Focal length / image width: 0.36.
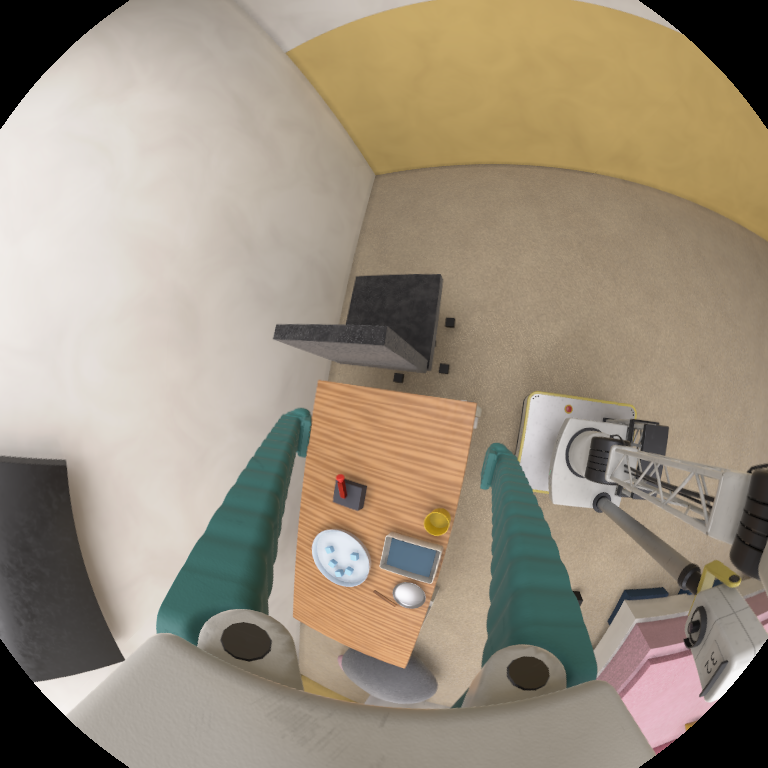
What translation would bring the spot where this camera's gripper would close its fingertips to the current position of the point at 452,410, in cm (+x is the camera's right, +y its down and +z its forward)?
(23.0, 2.5, 67.3)

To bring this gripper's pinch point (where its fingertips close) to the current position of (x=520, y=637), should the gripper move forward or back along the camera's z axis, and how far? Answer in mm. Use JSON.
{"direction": "back", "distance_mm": 253}

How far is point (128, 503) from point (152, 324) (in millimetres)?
769

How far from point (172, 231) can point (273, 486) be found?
4.261 ft

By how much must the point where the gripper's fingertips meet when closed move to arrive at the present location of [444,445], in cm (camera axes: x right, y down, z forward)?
(20.2, 15.1, 66.7)

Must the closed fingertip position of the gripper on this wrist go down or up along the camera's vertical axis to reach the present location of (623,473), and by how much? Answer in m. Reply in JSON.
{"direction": "down", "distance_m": 0.195}

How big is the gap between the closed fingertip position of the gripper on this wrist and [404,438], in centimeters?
74.3

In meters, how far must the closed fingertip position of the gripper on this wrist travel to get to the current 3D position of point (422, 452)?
0.729

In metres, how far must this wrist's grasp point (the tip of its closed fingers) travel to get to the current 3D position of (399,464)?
0.761

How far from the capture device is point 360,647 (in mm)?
951

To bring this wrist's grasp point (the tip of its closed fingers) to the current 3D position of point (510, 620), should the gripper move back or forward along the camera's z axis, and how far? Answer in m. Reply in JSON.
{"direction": "back", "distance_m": 0.244}

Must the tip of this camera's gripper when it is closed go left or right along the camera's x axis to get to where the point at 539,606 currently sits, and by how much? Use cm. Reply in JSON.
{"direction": "right", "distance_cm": 2.8}

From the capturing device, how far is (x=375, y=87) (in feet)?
3.853

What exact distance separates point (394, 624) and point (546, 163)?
3.296m

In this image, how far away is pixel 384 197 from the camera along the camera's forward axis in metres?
2.131

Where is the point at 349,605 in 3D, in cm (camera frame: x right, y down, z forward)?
(-16.2, 104.2, 100.9)

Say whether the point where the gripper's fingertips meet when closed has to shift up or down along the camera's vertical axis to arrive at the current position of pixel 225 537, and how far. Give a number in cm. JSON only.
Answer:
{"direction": "up", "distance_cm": 2.3}

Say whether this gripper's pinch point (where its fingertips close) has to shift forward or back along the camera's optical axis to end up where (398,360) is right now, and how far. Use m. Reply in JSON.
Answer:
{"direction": "forward", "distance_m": 0.718}

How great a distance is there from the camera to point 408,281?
1331 mm

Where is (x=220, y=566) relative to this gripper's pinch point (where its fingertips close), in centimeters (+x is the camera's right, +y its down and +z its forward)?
(-5.6, -2.3, -24.3)
